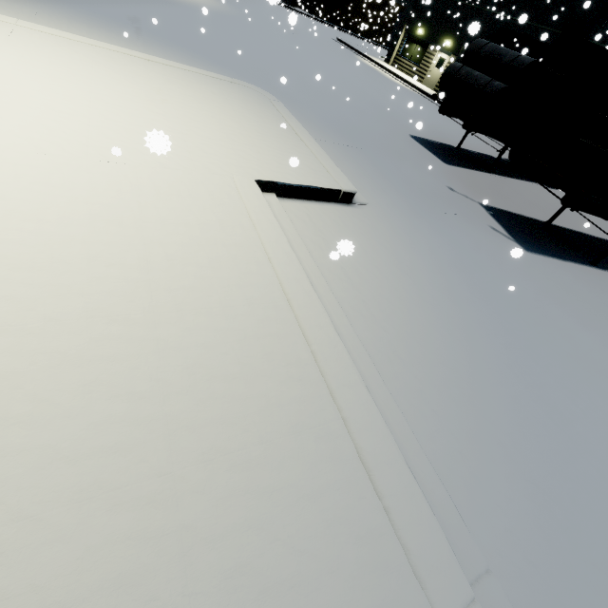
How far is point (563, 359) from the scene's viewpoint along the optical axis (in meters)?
4.49

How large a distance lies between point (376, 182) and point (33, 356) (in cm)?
683

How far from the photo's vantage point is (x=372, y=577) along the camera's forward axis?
1803 mm

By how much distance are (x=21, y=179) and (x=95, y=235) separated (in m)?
1.10

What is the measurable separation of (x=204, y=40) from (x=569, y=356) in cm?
1488

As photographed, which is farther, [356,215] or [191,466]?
[356,215]

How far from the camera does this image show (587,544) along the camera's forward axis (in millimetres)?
2646

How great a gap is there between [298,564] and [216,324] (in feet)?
5.77

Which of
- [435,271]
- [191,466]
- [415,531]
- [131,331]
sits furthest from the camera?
[435,271]

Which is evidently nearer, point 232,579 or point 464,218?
point 232,579

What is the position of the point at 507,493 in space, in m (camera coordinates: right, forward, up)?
(1.83, 2.73, -1.70)

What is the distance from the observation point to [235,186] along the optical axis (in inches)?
170

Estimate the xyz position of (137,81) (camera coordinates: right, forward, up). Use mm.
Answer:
(-3218, 5867, 4300)

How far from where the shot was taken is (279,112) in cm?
736

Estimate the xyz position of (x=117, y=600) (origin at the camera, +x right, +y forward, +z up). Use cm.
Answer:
(-88, 143, -140)

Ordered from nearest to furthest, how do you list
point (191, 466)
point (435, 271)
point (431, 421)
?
point (191, 466) < point (431, 421) < point (435, 271)

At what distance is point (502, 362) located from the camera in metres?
3.97

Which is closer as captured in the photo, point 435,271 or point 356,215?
point 435,271

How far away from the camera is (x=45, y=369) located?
6.53 feet

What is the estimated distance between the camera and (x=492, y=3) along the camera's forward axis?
765 inches

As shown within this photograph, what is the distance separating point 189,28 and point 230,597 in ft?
54.5

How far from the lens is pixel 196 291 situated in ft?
9.27

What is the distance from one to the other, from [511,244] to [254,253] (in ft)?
21.4
